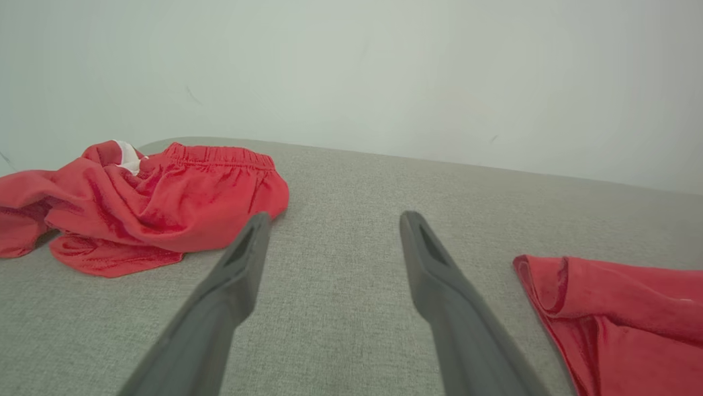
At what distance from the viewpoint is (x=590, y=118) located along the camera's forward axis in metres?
0.62

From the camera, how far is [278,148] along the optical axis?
0.46m

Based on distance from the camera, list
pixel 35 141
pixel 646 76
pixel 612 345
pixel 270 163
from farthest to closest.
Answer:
pixel 35 141 > pixel 646 76 > pixel 270 163 > pixel 612 345

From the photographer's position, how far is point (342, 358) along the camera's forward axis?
0.643 feet

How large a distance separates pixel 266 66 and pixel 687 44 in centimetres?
71.8

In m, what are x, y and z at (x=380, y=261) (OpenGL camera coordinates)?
(0.023, -0.052, -0.263)

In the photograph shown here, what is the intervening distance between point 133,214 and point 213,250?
64 mm

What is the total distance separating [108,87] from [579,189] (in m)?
0.81

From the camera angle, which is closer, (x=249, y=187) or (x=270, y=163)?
(x=249, y=187)

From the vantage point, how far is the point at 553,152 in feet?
2.13

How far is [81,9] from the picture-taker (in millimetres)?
541

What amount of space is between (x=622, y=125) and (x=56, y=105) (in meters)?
1.10

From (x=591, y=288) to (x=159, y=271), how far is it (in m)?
0.31

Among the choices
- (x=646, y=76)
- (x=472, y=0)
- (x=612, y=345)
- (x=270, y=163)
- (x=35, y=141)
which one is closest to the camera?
(x=612, y=345)

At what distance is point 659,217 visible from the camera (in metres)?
0.39

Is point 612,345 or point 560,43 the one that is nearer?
point 612,345

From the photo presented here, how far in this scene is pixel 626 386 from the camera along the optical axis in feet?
0.63

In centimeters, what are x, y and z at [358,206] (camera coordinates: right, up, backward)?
(0.7, -0.9, -32.9)

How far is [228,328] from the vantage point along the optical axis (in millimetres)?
75

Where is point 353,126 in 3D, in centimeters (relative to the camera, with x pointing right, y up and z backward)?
(0.4, 13.5, -63.0)

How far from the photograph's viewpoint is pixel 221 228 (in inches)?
9.50

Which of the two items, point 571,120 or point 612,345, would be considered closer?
point 612,345

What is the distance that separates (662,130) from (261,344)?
2.621 feet
